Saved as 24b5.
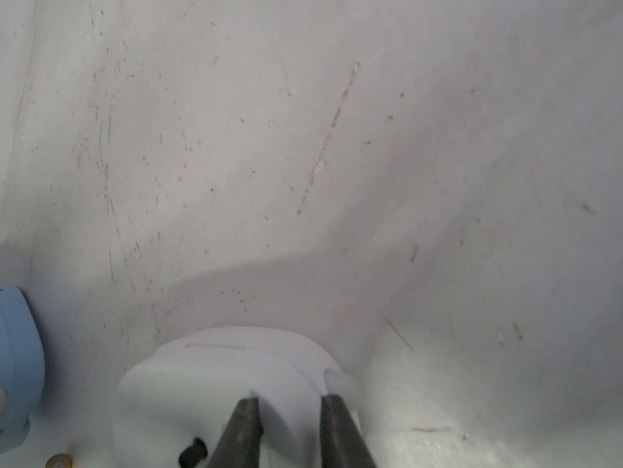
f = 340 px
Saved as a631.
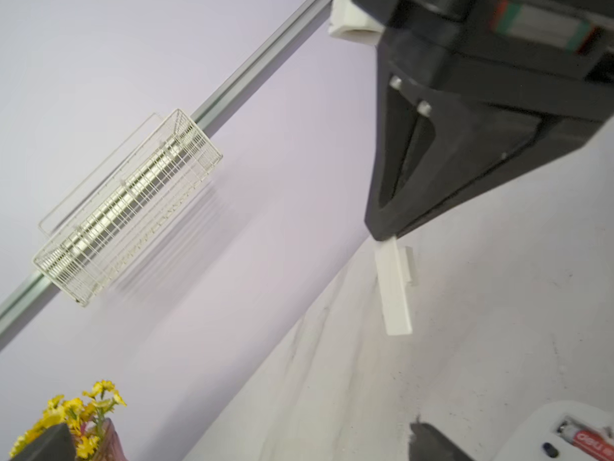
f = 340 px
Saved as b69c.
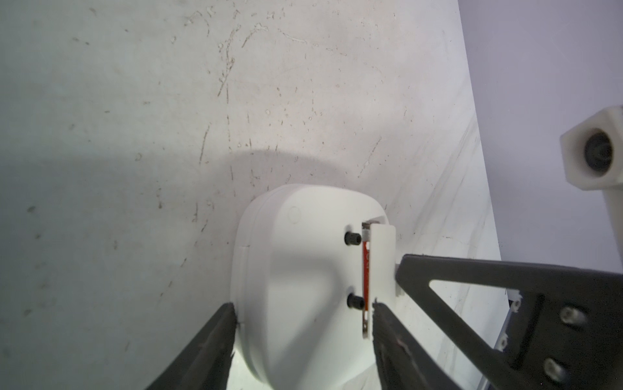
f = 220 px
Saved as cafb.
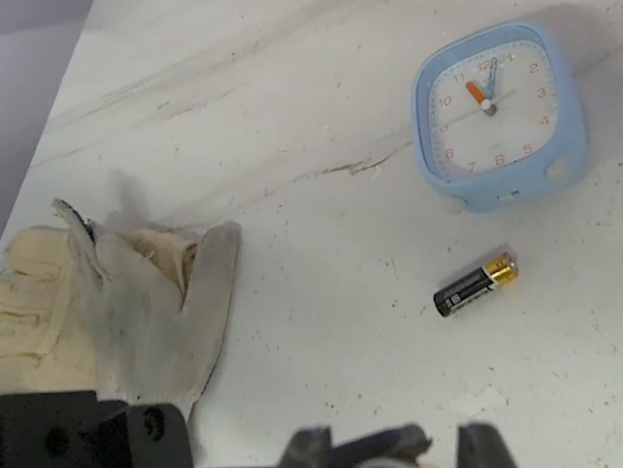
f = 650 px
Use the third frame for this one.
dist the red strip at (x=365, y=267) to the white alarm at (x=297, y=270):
4.6 centimeters.
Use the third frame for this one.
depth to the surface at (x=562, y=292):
9.0 centimeters.
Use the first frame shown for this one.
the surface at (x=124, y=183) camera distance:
17.2 centimeters.
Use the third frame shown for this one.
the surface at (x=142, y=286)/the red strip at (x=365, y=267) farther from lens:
The red strip at (x=365, y=267).
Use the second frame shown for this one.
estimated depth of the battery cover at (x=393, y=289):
16.7 centimeters.
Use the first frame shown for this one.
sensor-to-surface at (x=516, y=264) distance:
10.3 centimeters.
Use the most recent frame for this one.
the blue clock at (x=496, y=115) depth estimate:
35.0 centimeters.
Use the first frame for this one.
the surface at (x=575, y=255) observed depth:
9.7 centimeters.
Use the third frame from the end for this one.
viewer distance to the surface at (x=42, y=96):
49.9 centimeters.
